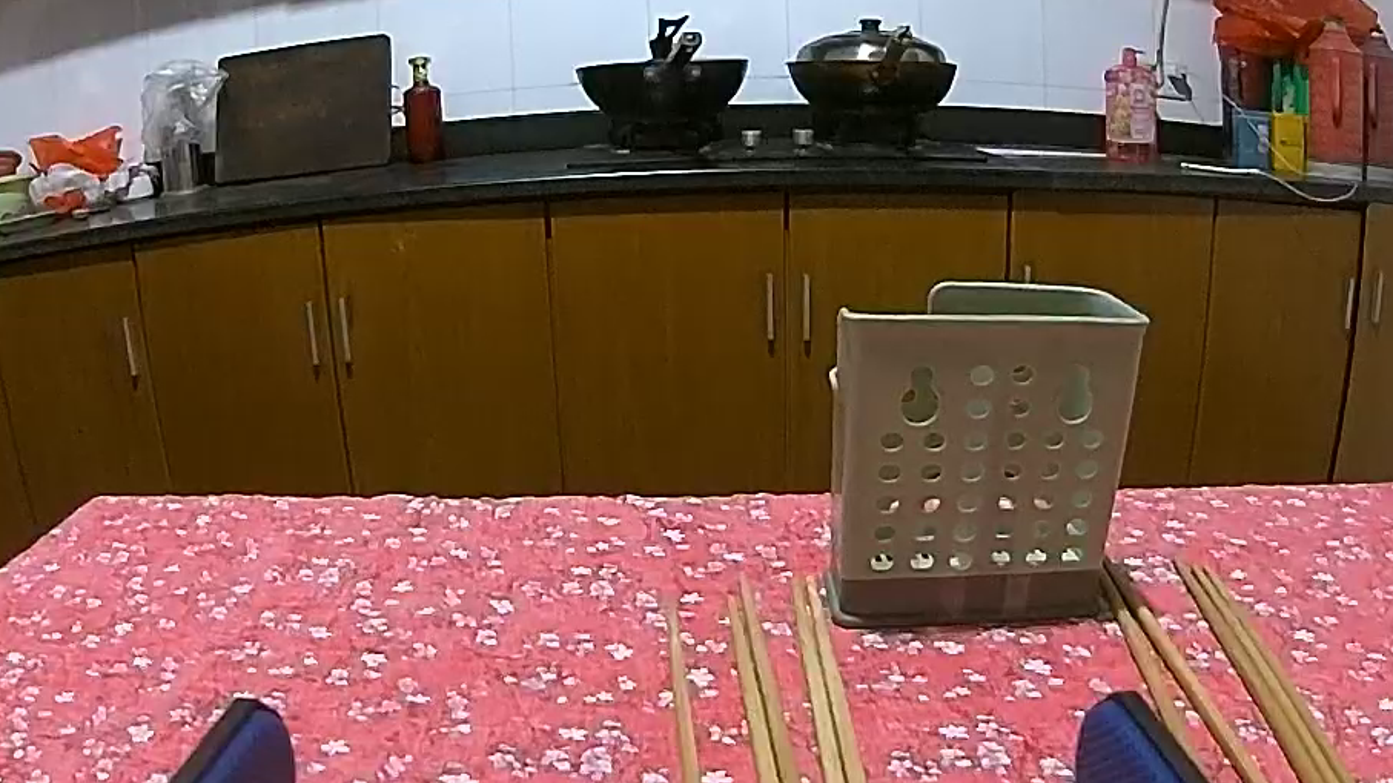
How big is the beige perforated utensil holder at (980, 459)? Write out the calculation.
Physical span ≈ 16.1 cm
Edges: (982, 624), (993, 282)
Apparent span = √((993 - 982)² + (624 - 282)²) = 342 px
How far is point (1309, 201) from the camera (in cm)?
149.5
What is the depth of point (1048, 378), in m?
0.38
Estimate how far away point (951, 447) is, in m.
0.39
